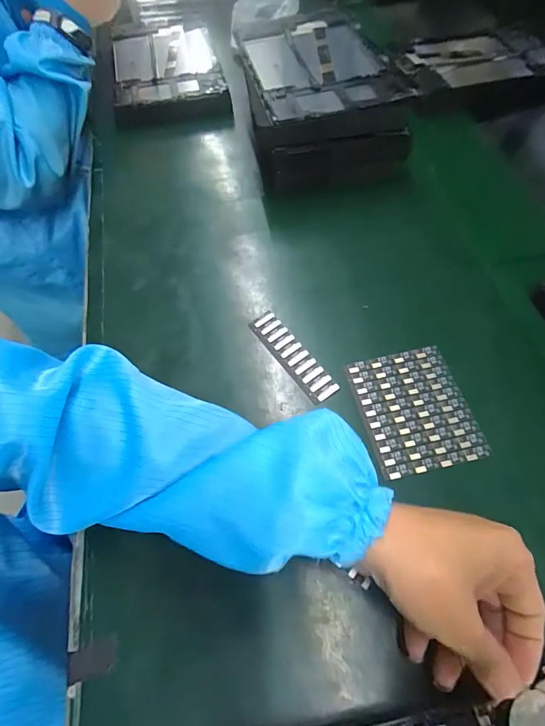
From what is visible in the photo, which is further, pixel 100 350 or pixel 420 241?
pixel 420 241

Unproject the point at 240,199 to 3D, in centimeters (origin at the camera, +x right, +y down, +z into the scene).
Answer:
(-3.7, -18.5, 45.7)

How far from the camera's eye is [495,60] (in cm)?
57.5

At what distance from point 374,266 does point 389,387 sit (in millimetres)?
135

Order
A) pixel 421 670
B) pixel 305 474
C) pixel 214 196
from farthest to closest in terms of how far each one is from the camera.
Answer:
pixel 214 196
pixel 421 670
pixel 305 474

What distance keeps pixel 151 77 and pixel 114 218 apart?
0.254m

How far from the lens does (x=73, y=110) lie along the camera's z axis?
1.596ft

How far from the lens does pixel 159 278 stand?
40.1 centimetres

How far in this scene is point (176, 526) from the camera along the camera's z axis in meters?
0.225

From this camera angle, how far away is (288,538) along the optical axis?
196 millimetres

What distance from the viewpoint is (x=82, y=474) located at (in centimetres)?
24.6

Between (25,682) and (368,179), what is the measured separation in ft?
1.714

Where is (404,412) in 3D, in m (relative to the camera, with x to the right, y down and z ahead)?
(0.104, 0.039, 0.320)

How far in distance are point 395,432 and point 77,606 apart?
25.1 centimetres

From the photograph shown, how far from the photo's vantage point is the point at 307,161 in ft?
1.389

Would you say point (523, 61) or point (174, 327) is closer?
point (174, 327)

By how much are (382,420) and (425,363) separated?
0.216 ft

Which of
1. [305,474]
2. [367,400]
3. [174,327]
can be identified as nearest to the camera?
[305,474]

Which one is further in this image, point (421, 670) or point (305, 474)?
point (421, 670)

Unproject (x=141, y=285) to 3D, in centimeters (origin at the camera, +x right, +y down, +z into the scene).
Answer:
(-12.9, -7.6, 39.6)

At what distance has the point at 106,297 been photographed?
390 mm

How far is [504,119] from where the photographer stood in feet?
1.882

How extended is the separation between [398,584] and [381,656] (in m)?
0.078
